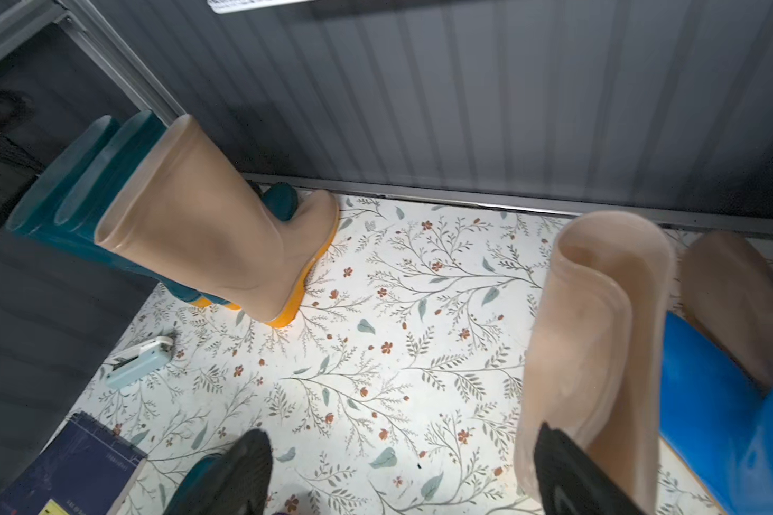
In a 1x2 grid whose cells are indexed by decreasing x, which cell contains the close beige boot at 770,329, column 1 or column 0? Column 0
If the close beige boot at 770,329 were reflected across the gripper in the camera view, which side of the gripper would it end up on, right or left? Left
